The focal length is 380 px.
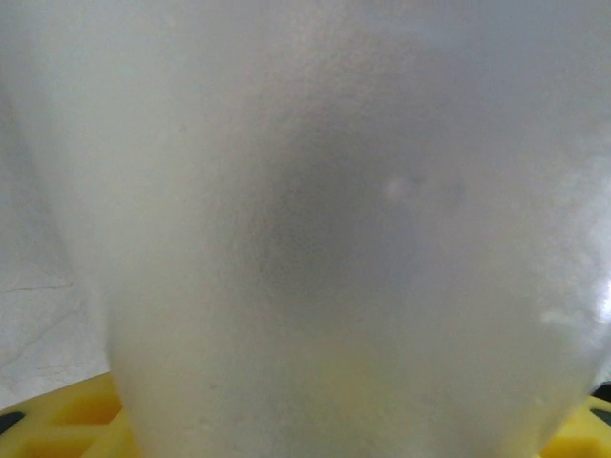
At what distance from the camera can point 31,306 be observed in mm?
218

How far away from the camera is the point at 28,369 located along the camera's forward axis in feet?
0.711

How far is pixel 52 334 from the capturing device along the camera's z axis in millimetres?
229

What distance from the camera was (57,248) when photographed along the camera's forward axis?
0.230 meters

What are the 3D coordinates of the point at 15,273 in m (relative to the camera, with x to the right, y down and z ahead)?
(-0.160, 0.024, 0.209)

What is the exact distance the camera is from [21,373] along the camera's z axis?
214 mm

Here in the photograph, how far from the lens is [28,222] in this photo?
0.702 ft

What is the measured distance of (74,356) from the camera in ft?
0.800

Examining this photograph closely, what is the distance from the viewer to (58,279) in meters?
0.232

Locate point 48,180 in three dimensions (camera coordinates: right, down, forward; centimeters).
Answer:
(-15.2, -3.0, 22.4)

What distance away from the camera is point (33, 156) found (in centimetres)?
21.6

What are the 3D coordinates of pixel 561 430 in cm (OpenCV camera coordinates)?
(4.0, 3.1, 5.7)
